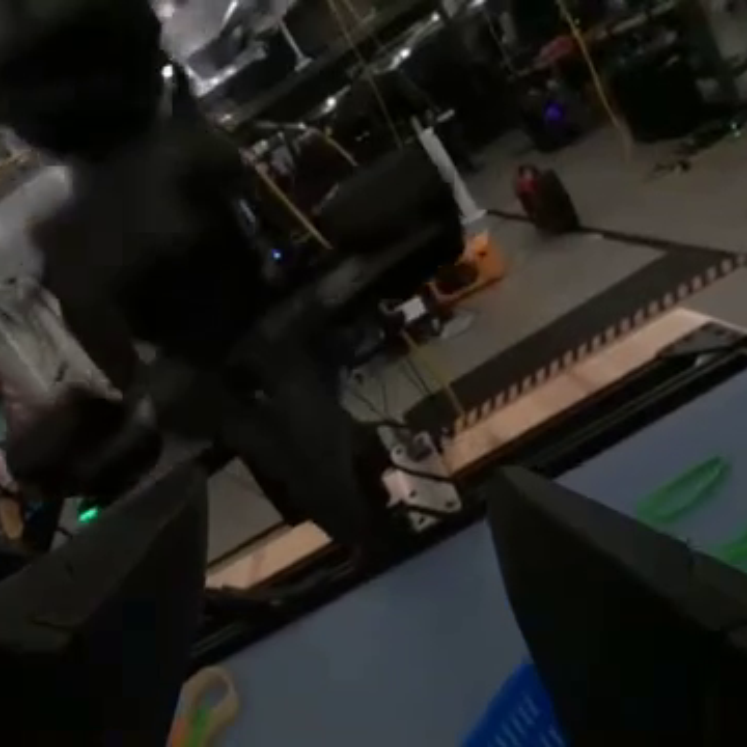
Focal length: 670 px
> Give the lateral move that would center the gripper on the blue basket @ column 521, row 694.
I'd say 4.6 in to the right.
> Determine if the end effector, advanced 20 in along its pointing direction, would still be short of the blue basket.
No.
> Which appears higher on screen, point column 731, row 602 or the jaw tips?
The jaw tips are higher in the 2D image.
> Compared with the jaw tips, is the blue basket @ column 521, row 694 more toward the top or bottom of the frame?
The blue basket @ column 521, row 694 is closer to the bottom edge than the jaw tips.
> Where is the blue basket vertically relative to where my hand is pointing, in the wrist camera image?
Moving 9.6 in down aligns it.
